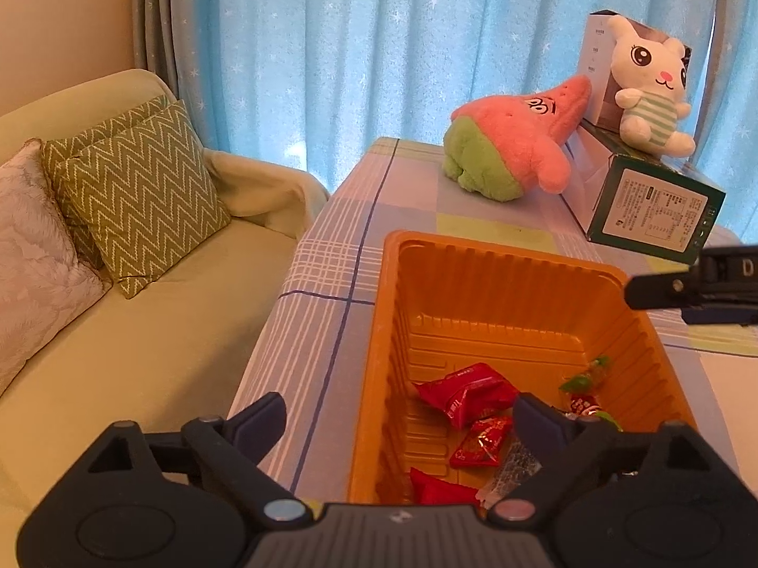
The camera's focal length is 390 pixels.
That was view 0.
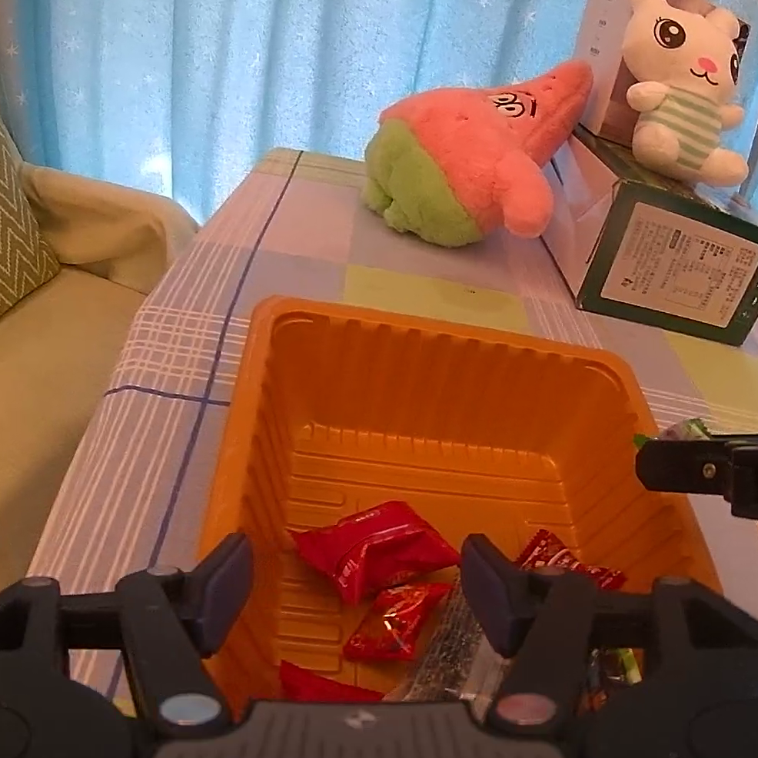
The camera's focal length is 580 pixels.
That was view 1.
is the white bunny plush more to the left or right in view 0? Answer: Right
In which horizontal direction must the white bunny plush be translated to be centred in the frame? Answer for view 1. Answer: Left
